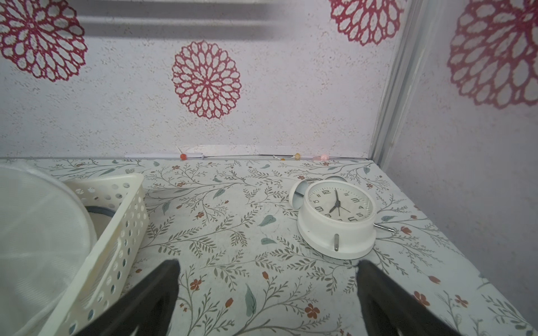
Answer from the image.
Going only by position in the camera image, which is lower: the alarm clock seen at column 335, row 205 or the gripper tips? the gripper tips
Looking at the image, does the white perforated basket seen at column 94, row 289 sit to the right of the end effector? no
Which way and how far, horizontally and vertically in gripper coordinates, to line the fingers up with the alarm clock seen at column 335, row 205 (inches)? right by 4.0 in; down by 3.6 in
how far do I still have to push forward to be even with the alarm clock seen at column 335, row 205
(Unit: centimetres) 16.7 cm
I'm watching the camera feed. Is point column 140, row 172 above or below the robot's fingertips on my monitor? above
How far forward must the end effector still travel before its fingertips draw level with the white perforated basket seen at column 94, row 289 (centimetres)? 4.6 cm
